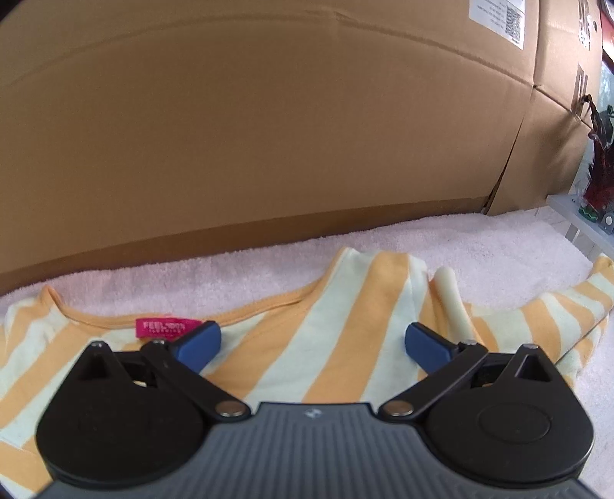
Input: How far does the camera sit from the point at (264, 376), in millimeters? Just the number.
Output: 133
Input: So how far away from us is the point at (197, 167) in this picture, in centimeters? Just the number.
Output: 16.3
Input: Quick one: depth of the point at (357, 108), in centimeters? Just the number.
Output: 16.8
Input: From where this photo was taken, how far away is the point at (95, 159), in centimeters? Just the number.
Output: 13.0
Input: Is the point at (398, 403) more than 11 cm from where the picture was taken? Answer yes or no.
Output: no
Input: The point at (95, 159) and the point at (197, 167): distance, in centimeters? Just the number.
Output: 6.9
